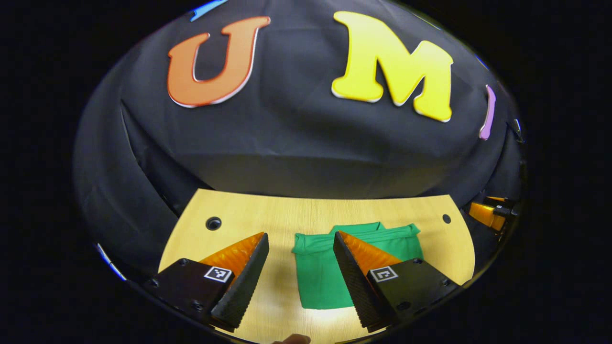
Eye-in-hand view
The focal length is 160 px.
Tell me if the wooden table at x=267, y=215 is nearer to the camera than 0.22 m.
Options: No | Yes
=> No
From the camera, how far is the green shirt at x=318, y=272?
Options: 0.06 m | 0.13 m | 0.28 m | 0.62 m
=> 0.28 m
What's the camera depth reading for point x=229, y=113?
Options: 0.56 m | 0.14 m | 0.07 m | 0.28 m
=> 0.28 m
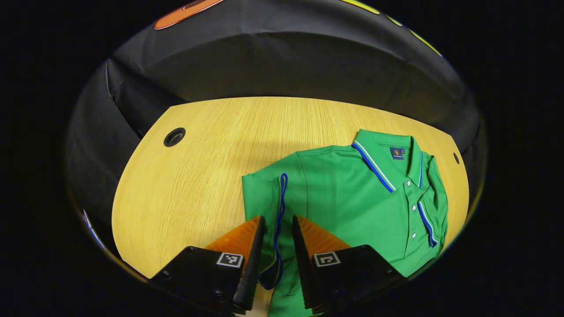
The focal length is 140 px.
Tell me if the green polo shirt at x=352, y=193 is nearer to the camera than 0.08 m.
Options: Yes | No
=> No
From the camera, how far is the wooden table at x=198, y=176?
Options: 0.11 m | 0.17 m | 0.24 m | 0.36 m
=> 0.17 m
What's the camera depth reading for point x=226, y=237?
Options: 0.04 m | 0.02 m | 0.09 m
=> 0.09 m
